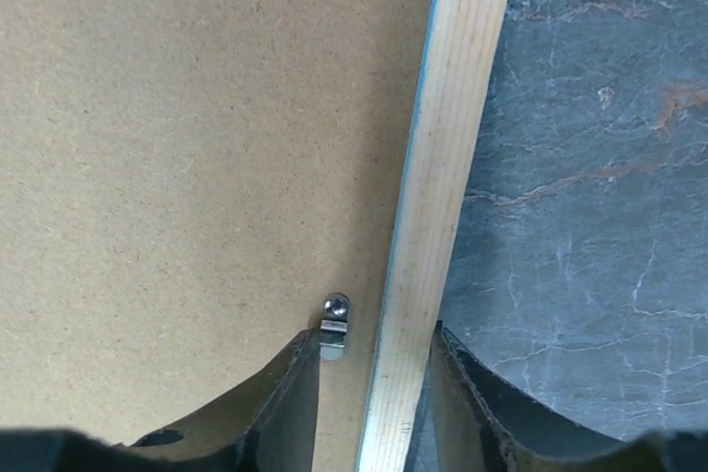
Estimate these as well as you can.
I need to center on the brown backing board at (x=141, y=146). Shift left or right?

Going by the photo, left.

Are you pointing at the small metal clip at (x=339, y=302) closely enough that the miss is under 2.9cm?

yes

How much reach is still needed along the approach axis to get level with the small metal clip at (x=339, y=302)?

The small metal clip at (x=339, y=302): 0.8cm.

